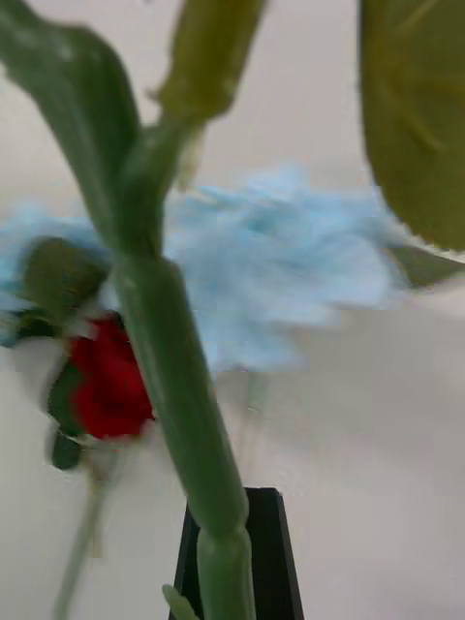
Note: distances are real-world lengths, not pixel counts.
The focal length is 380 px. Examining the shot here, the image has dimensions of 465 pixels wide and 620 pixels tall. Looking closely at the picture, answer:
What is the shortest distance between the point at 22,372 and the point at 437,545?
0.356 meters

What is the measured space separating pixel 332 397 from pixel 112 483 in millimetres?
194

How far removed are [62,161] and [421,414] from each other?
368mm

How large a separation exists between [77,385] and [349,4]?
32.8cm

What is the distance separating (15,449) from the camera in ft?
1.166

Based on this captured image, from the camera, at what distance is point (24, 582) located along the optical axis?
33.9 centimetres

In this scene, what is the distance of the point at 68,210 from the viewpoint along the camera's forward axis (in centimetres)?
35.3

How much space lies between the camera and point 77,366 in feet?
0.849

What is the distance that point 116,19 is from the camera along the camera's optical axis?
349 millimetres

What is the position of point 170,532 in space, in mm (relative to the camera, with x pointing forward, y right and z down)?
(287, -43, 168)

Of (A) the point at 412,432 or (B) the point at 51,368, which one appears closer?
(A) the point at 412,432

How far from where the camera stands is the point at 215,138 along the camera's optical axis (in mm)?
299

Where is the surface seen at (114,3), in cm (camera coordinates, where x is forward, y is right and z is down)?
(35.2, -10.5, -28.8)

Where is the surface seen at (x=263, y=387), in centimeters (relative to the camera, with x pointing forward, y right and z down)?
(26.9, 2.6, 5.3)

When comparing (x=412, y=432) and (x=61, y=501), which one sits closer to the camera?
(x=412, y=432)

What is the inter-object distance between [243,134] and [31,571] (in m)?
0.416

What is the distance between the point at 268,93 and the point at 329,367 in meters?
0.207

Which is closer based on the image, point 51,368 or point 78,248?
point 78,248

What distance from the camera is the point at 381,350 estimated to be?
24.1 cm

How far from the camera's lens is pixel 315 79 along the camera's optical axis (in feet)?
0.890

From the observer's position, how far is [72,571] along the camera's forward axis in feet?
1.050
